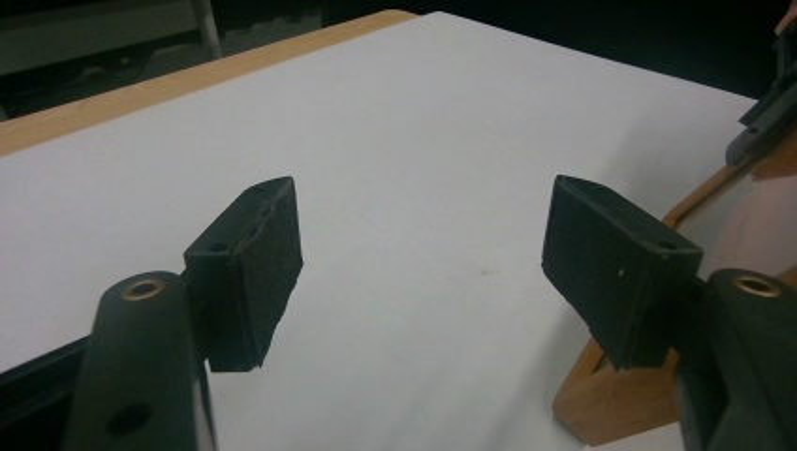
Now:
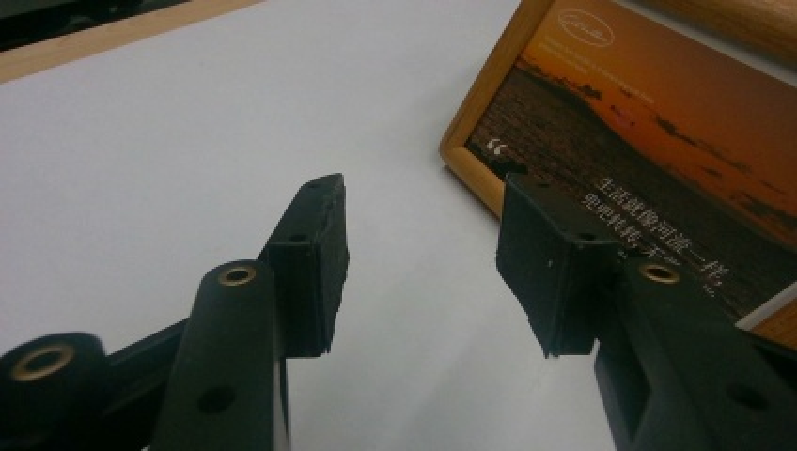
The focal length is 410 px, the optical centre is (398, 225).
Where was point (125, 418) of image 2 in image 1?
on the gripper
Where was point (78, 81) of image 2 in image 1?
[95, 146]
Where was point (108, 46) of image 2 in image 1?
[124, 109]
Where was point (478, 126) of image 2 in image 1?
moved
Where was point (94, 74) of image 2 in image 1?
[111, 138]
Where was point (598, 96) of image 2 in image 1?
moved
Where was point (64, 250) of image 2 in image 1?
[75, 318]
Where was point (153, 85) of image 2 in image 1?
[166, 149]
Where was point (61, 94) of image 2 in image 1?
[78, 159]
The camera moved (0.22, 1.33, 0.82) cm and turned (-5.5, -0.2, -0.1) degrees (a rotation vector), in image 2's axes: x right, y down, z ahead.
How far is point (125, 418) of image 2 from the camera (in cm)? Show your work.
In image 1: it moves with the camera, so can't triangulate
Depth by eye ≈ 6.0 cm
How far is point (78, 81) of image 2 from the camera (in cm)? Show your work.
In image 1: (95, 146)
Lens distortion: small
Without the rotation = (95, 146) rotated by (5.5, 0.2, 0.1) degrees = (90, 104)
Disparity in y = 104 − 81 = 23 px
Pixels from centre = 104 − 225 = -121 px
Depth = (focal length × move down − pixels from centre × move ahead) / disparity = (410 × 1.33 − (-121) × 0.82) / 23 = (545.3 − (-99.22)) / 23 = 644.52 / 23 = 28.0 cm
